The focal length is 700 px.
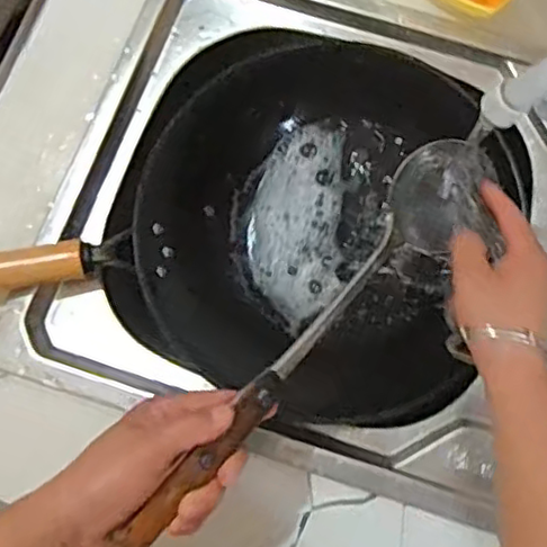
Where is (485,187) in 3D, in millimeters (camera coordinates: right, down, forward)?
(158, -63, 499)

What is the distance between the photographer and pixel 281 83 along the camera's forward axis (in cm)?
64.3

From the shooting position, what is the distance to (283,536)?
572 millimetres

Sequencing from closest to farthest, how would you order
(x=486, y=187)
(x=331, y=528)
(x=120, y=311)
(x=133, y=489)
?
(x=133, y=489) → (x=486, y=187) → (x=331, y=528) → (x=120, y=311)

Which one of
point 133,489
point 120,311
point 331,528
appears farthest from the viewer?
point 120,311

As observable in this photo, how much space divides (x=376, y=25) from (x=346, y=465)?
14.67 inches

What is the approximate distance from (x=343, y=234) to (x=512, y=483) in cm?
31.1

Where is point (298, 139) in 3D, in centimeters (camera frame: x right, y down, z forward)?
(2.6, -13.3, 67.9)

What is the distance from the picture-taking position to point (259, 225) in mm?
679

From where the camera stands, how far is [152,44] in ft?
2.099

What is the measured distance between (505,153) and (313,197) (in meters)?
0.189

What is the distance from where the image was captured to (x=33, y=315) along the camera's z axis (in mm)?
623

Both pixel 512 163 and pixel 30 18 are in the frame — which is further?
pixel 30 18

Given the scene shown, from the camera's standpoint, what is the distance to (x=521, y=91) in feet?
1.181

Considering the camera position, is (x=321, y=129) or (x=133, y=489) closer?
(x=133, y=489)

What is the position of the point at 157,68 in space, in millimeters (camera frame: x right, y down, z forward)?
(-105, -190, 643)

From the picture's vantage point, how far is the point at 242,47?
64.6 cm

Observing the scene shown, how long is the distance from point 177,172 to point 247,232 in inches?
3.74

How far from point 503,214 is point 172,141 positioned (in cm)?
29.0

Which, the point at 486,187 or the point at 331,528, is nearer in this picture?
the point at 486,187

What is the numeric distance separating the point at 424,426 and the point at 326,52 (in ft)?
1.118

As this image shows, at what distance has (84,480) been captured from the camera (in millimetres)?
449

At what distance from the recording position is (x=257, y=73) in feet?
2.051
